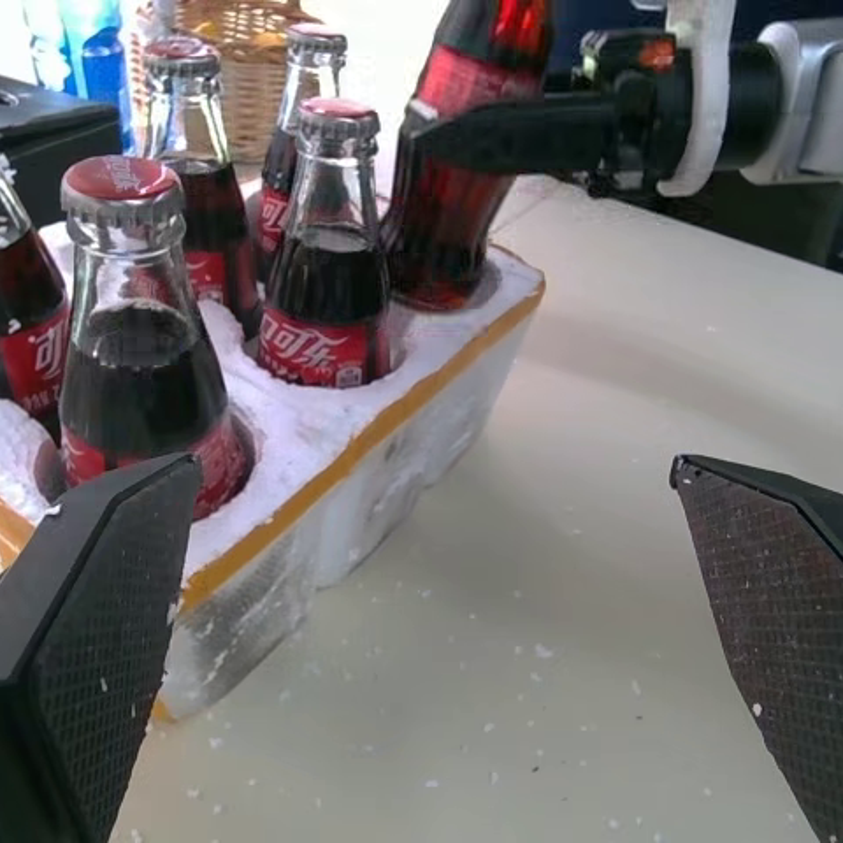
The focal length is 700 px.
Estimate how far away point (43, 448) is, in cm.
20.3
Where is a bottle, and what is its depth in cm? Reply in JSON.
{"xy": [324, 338], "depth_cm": 25.3}
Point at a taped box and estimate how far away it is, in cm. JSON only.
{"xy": [346, 461], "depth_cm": 23.8}
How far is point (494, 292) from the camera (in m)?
0.319
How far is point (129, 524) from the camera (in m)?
0.077
